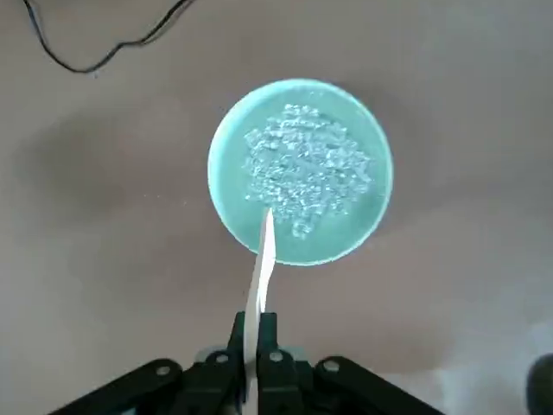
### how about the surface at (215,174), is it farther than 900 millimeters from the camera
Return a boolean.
false

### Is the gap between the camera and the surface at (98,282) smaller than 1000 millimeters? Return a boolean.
true

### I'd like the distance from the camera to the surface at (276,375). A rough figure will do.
98 millimeters

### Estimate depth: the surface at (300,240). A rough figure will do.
397 millimeters

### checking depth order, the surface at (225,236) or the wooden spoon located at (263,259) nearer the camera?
the wooden spoon located at (263,259)

